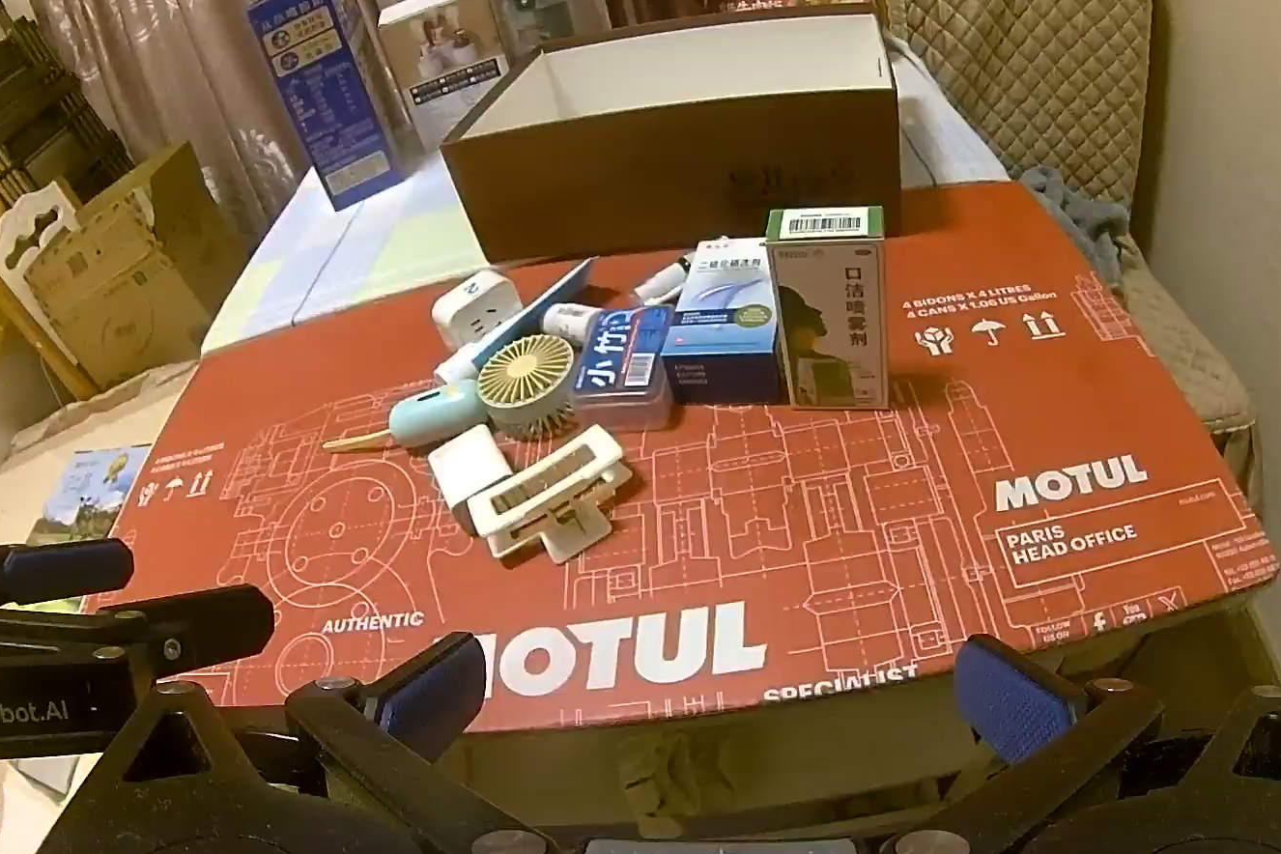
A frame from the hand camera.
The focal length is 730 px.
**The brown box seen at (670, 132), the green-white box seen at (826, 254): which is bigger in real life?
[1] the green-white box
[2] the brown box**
[2] the brown box

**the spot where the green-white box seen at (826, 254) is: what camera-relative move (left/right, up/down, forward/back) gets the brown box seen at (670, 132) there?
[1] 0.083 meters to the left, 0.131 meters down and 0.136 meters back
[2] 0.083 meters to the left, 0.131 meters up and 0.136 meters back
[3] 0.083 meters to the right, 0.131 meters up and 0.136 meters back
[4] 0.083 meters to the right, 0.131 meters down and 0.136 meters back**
[4] 0.083 meters to the right, 0.131 meters down and 0.136 meters back

